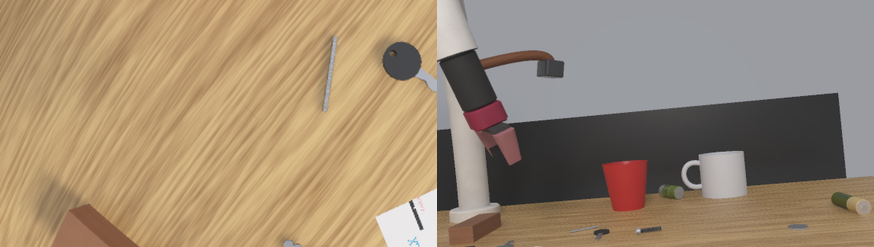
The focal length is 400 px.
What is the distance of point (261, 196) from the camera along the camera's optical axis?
0.222 metres

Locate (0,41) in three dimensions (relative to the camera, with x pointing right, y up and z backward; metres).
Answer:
(-0.175, 0.069, -0.282)

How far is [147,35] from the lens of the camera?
9.61 inches

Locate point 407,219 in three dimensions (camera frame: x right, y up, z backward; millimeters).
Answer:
(105, -52, -198)

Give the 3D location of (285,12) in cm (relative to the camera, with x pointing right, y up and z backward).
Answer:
(3.7, 6.5, -22.0)

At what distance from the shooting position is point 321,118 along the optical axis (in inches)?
8.40

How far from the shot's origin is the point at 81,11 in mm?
259

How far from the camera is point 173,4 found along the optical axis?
0.787 ft

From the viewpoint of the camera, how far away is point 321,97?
0.214 metres

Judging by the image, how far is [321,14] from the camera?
0.215 metres

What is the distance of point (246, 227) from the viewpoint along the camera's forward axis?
0.224m

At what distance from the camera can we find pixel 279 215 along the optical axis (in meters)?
0.219
